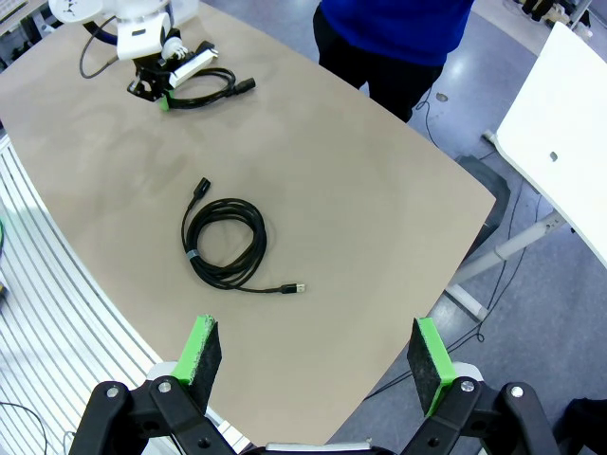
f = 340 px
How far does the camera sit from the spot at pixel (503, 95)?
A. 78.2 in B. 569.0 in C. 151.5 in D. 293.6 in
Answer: A
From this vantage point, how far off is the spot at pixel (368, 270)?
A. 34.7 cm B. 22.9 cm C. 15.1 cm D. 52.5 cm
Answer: D
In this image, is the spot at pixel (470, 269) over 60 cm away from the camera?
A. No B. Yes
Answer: B
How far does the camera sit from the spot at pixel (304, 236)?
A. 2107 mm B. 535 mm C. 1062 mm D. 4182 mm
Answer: B
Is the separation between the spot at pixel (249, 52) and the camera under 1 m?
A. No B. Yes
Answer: B
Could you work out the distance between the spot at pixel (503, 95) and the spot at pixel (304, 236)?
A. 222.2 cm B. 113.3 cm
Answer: A
